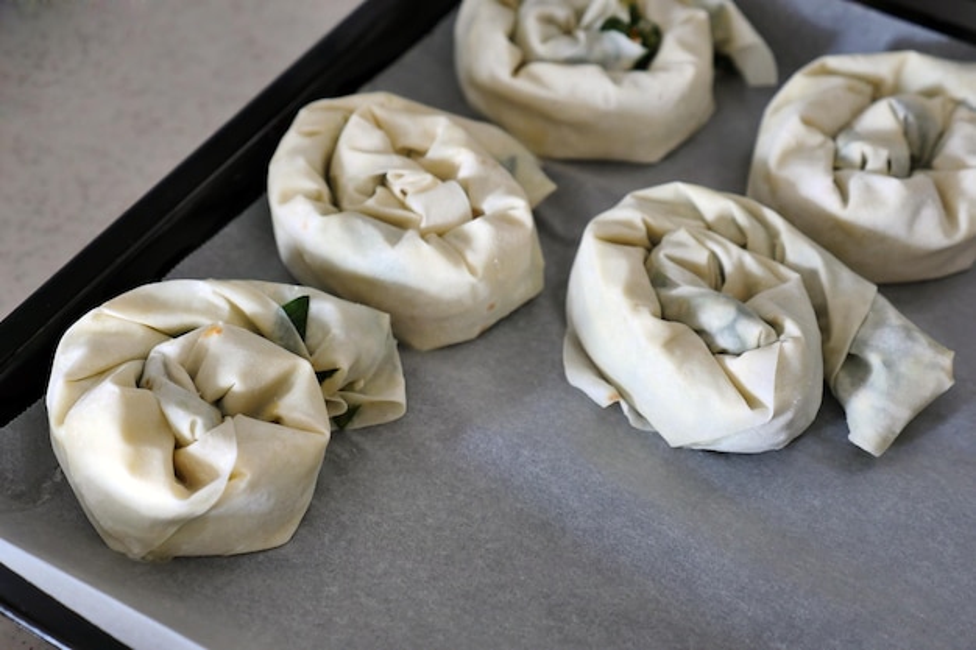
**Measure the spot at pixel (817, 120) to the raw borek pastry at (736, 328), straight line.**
11.5cm

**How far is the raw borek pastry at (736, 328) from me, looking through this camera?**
62.3cm

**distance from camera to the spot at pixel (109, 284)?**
63.6cm

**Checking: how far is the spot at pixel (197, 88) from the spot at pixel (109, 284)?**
17.1cm

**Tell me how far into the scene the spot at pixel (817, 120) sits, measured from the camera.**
69.7cm

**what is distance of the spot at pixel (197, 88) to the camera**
78.4cm

